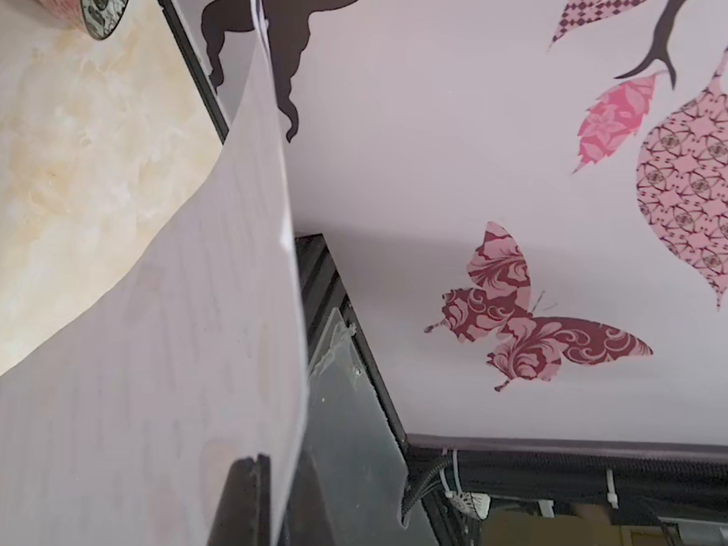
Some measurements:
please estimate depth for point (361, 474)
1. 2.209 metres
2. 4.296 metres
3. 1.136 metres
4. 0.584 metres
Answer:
4.
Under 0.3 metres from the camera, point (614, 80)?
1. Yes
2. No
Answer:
2.
